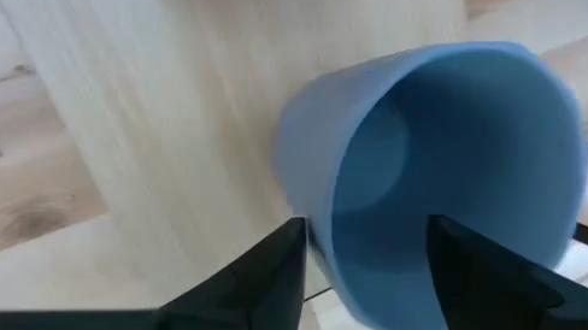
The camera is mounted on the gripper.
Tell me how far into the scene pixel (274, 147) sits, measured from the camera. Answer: 7.6 inches
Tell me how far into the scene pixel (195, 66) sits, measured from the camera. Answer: 6.9 inches
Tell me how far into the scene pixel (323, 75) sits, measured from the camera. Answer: 7.5 inches
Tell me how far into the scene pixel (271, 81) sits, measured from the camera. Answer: 7.3 inches
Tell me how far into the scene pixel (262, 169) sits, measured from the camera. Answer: 7.6 inches
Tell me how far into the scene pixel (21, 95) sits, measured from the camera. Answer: 7.7 inches
